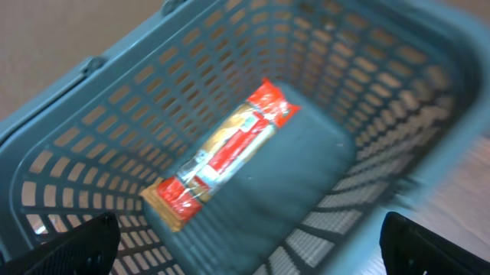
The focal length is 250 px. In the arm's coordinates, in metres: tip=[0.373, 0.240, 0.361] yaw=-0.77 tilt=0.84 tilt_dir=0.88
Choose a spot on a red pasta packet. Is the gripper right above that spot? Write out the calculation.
Red pasta packet: at (178, 195)
Where the gripper would land: (262, 234)
Offset right in the picture ≈ -0.138 m
Offset up in the picture ≈ 0.059 m
Picture right, in the arm's axes = (cos(yaw), sin(yaw)) = (cos(-0.77), sin(-0.77)) = (0.718, -0.696)
Picture up, in the arm's axes = (-sin(yaw), cos(yaw)) = (0.696, 0.718)
Move = offset right × picture right + offset up × picture up = -0.138 × (0.718, -0.696) + 0.059 × (0.696, 0.718) = (-0.058, 0.138) m
Target = tip + move = (0.373, 0.240) + (-0.058, 0.138) = (0.315, 0.378) m
Length of the move = √((-0.058)² + 0.138²) = 0.150 m
Lined up (within 0.02 m)? 0.150 ≥ 0.02, so no
